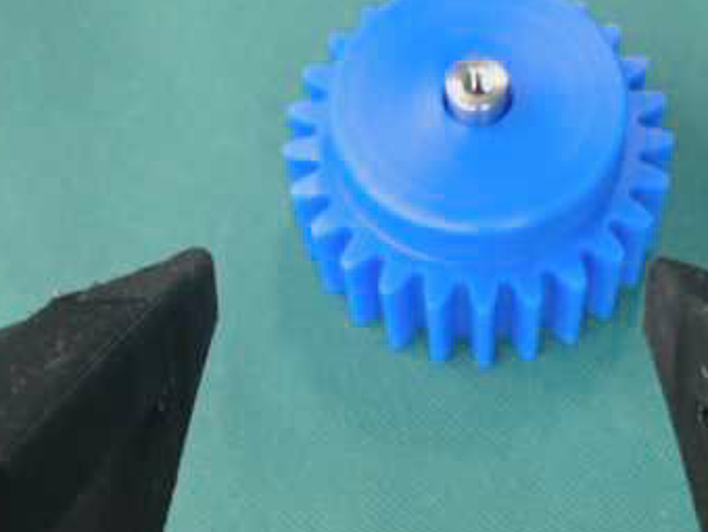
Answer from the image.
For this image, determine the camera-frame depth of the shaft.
259 mm
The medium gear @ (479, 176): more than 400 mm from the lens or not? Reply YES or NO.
NO
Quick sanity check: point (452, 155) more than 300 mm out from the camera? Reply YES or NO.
NO
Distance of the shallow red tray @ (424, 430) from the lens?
I can't spot any shallow red tray.
